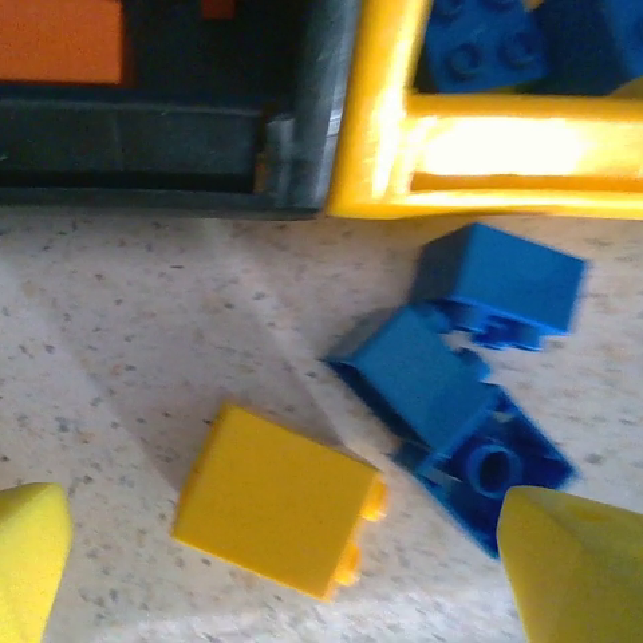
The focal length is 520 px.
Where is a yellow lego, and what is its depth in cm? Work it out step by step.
Position in the image: (273, 496)
Opposite edges: (252, 572), (311, 438)
Size in pixels = sqrt((311 - 252)^2 + (572 - 438)^2) = 146 px
Physical size ≈ 3.3 cm
Depth = focal length * physical size / size in pixels = 520 * 3.3 / 146 = 11.8 cm
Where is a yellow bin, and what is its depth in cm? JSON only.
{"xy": [517, 150], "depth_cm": 11.4}
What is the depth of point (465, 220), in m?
0.16
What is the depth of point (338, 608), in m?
0.15
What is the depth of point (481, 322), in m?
0.13
